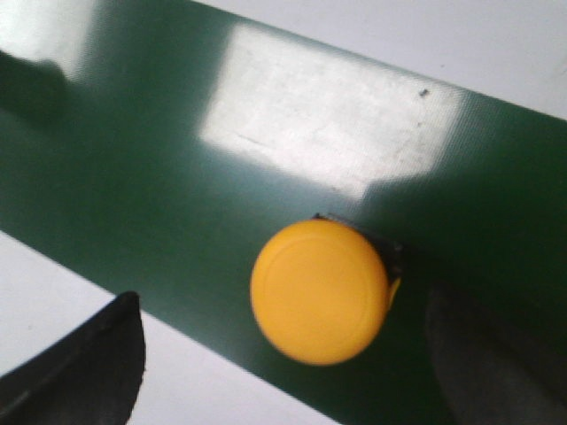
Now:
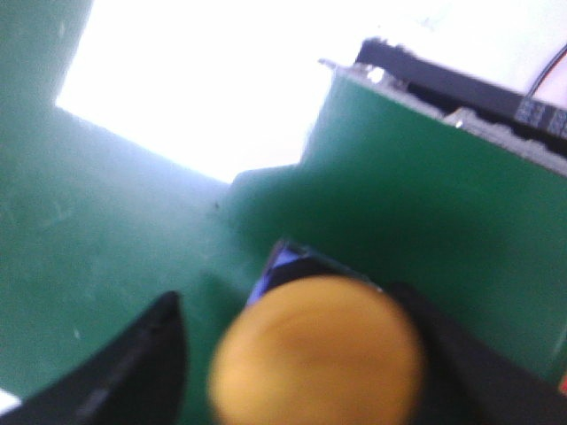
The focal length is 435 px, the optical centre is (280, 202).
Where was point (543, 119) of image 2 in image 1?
out of view
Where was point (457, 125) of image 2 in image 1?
out of view
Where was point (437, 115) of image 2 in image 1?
out of view
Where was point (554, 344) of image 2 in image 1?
out of view
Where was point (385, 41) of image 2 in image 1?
out of view
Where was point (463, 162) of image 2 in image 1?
out of view
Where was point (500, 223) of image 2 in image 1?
out of view
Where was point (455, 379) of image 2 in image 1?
on the gripper
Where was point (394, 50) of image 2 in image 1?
out of view
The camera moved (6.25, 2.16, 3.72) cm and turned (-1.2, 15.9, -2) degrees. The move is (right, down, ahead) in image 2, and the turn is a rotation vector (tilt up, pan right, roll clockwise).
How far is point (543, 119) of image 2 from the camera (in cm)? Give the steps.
In image 1: out of view, so can't triangulate
Depth ≈ 16.1 cm
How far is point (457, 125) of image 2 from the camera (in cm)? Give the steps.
In image 1: out of view, so can't triangulate
Depth ≈ 15.3 cm
